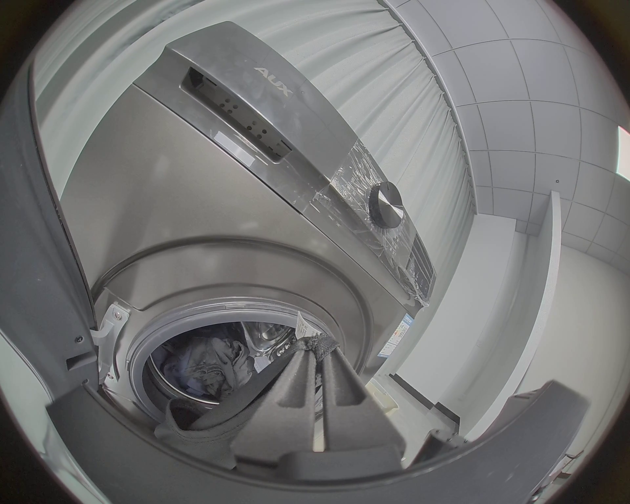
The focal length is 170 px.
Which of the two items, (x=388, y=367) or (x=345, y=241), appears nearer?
(x=345, y=241)

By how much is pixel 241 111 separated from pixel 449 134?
2199 millimetres

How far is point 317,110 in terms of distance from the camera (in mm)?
140

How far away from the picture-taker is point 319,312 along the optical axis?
0.214 metres

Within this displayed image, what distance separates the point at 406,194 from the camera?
105.4 centimetres

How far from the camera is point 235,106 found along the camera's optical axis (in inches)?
4.16

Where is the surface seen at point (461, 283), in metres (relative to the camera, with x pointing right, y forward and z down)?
(2.083, 1.897, 0.445)

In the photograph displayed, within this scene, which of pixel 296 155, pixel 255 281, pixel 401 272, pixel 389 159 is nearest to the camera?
pixel 296 155

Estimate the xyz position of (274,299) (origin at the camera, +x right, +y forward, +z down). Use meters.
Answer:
(-0.042, 0.180, 0.053)

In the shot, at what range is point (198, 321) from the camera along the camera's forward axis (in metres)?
0.139

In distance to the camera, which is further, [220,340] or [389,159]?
[389,159]

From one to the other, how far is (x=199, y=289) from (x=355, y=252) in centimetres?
17.3

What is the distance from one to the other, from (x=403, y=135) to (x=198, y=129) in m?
1.293

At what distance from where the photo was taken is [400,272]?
0.822 feet

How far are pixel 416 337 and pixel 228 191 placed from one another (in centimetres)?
253.1

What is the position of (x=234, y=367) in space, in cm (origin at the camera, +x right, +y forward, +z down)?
(-18.5, 33.2, 27.6)

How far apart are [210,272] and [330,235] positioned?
12.5cm

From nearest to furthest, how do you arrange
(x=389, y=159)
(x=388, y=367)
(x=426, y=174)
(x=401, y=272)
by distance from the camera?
(x=401, y=272), (x=389, y=159), (x=426, y=174), (x=388, y=367)

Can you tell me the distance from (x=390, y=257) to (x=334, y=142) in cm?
16.4

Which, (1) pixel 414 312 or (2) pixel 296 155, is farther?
(1) pixel 414 312

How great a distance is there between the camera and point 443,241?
154.2 cm

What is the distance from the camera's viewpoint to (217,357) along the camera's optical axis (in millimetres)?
319

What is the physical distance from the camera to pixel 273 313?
175 mm
